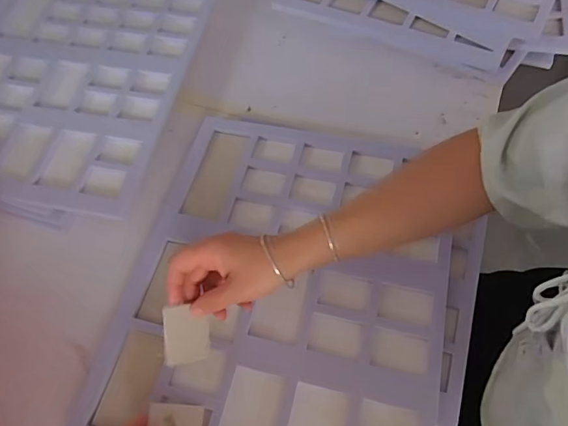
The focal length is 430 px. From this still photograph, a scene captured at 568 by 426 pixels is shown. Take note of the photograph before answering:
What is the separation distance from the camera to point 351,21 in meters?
0.635

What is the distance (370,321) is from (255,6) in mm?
516

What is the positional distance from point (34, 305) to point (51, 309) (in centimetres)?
2.2

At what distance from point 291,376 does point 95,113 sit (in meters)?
0.444

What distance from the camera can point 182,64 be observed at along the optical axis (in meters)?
0.658

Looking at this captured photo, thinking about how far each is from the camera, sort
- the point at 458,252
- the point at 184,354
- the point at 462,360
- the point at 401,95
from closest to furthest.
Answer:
the point at 184,354
the point at 462,360
the point at 458,252
the point at 401,95

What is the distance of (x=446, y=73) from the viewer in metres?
0.640

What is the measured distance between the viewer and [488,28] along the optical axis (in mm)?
585

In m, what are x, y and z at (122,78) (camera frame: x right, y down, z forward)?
(-0.237, -0.197, 0.637)

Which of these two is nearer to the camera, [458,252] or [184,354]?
[184,354]

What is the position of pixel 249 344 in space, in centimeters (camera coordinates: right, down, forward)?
(-3.6, 13.9, 45.6)

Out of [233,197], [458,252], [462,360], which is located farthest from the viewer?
[233,197]

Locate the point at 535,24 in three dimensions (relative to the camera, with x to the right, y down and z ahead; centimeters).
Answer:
(33.1, -24.9, 57.2)

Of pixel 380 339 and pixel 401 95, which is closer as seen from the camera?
pixel 380 339

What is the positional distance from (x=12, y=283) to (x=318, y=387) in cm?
38.8

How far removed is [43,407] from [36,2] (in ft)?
2.047

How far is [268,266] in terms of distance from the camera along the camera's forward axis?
0.390 metres

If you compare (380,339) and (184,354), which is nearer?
(184,354)

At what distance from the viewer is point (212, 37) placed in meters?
0.685

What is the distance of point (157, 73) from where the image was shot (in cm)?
63.8

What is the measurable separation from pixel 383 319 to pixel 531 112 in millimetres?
242

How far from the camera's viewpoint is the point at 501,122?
36.2 centimetres

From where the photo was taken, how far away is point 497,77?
601 millimetres
